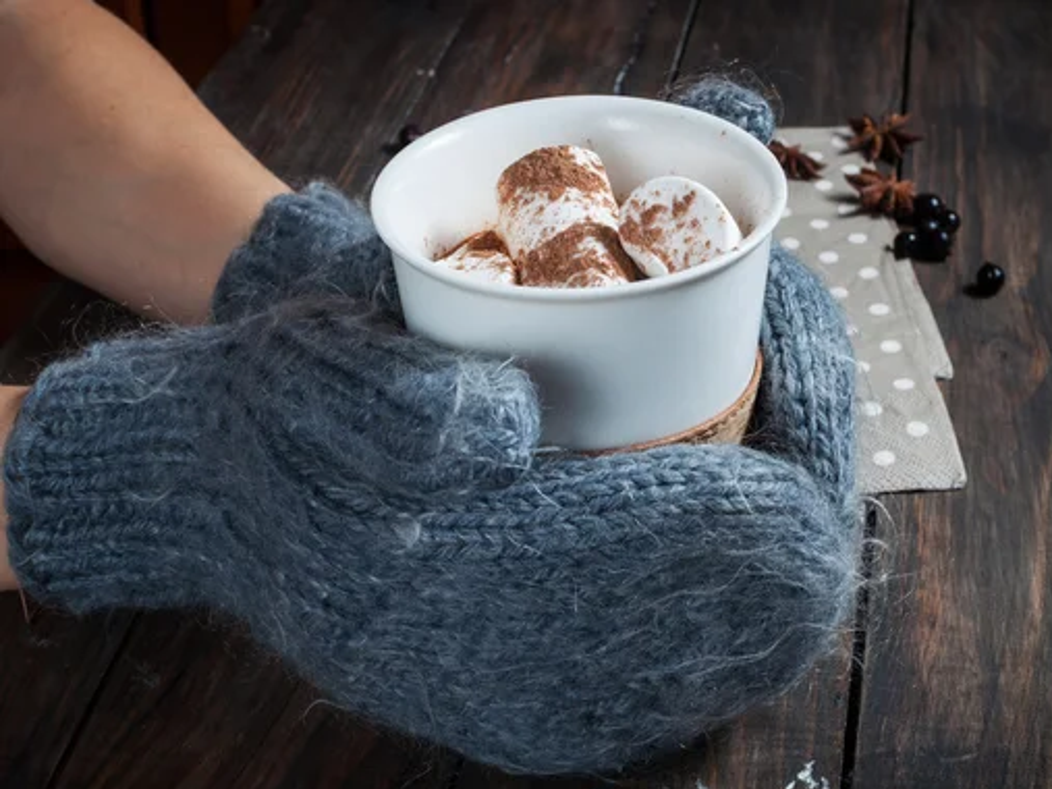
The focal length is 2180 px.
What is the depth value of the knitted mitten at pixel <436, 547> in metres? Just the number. 0.554
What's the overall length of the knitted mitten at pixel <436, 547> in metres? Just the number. 0.227
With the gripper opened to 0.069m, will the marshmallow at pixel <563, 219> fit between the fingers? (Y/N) Y
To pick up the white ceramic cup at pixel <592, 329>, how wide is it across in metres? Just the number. 0.108
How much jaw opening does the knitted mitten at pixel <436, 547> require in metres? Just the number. 0.100
